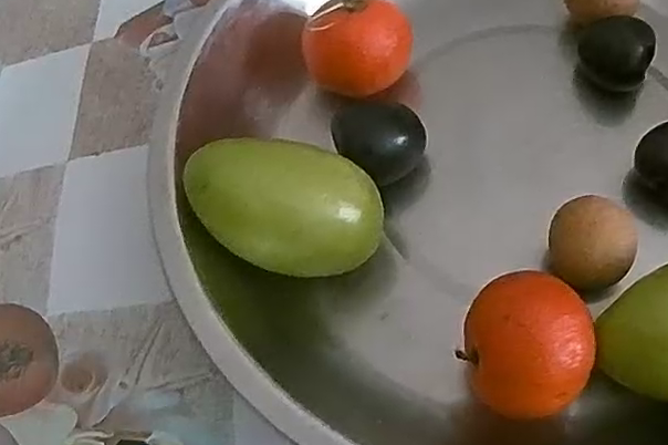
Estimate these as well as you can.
For my lab report, what is the width of the orange seen at 526,330?
Answer: 3.2cm
distance the orange seen at 526,330 and the steel bowl seen at 348,364
Answer: 5.4cm
Estimate the camera's range to the orange seen at 526,330.
Answer: 15.9cm
Need depth of the steel bowl from the camera.
Answer: 18.7cm
